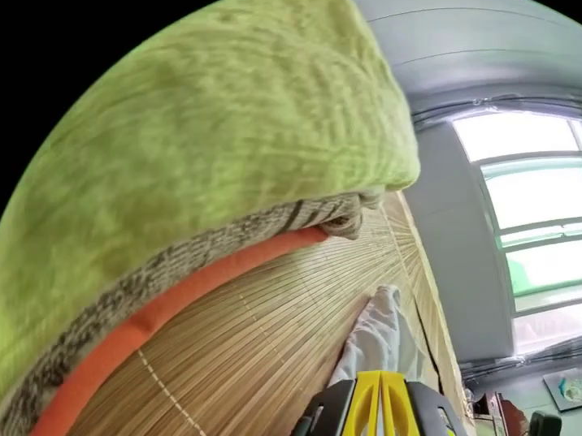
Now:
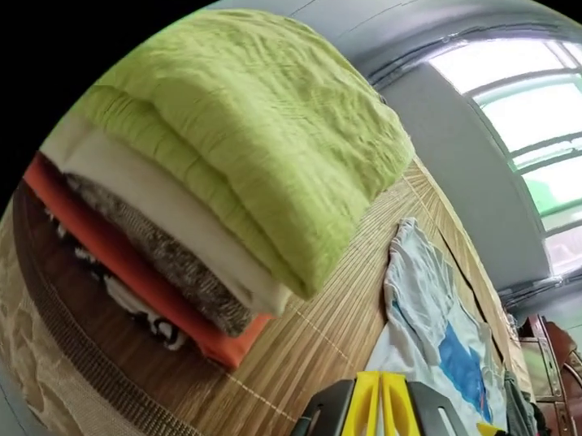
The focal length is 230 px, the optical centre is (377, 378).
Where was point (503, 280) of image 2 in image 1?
[465, 354]
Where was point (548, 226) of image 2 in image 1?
[519, 307]
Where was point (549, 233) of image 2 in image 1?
[519, 314]
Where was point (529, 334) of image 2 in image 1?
[484, 411]
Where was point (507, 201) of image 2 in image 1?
[485, 277]
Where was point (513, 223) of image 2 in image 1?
[486, 299]
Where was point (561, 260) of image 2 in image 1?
[525, 340]
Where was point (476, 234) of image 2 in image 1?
[448, 304]
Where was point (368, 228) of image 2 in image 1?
[310, 290]
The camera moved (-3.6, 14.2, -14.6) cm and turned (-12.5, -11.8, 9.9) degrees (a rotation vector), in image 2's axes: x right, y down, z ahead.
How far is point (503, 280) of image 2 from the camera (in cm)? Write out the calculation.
Same point in image 1: (465, 354)
Lens distortion: too large to triangulate
Depth ≈ 321.0 cm
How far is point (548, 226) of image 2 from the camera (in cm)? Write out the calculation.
Same point in image 1: (519, 307)
Lens distortion: too large to triangulate
Depth ≈ 240.7 cm
